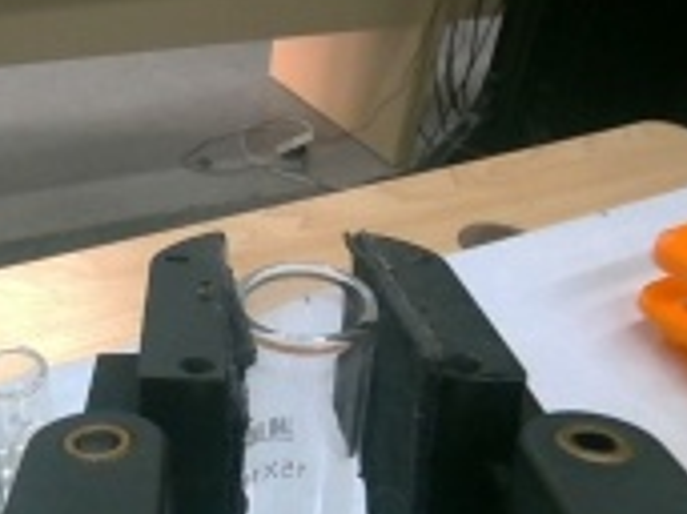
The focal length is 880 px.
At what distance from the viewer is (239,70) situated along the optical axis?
243.4 centimetres

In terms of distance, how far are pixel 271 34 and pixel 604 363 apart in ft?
4.755

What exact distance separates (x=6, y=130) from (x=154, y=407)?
6.664 ft

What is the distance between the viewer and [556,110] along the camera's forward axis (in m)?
1.565

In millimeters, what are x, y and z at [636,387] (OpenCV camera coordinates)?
(119, 55, 383)

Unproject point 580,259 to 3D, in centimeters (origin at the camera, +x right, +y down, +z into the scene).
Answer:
(11.7, 0.2, 46.4)

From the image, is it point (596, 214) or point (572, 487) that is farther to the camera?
point (596, 214)

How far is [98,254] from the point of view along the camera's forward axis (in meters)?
0.436

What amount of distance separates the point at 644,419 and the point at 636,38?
1.230 meters

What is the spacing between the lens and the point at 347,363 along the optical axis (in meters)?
0.094

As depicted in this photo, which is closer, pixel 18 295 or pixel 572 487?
pixel 572 487

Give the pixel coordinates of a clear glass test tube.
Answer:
(295, 479)

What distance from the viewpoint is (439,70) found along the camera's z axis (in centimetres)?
193.4

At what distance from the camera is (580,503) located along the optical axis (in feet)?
0.225

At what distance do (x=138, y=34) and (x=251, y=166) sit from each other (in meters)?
0.460

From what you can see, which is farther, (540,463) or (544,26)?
(544,26)

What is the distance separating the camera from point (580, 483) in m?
0.071

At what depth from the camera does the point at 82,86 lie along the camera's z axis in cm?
221.0
